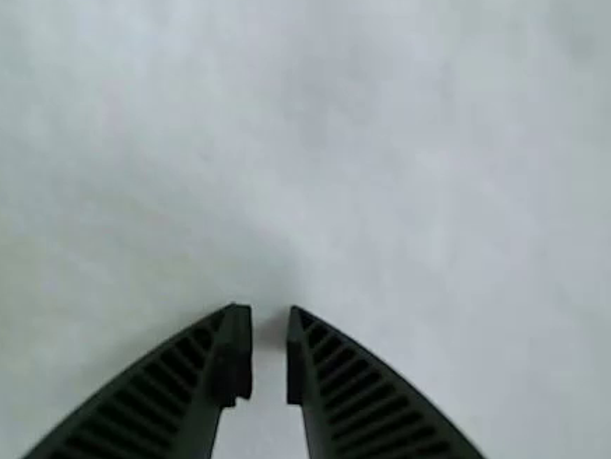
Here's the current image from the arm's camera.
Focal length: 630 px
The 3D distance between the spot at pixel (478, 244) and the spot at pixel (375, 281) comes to 2.1 centimeters.
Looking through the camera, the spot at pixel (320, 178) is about 12.0 centimeters away.
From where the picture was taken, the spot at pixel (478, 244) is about 12.4 centimeters away.
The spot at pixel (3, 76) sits 11.5 centimeters from the camera.
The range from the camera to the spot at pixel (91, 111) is 11.6 centimeters.
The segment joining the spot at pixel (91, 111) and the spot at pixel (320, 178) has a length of 4.5 centimeters.
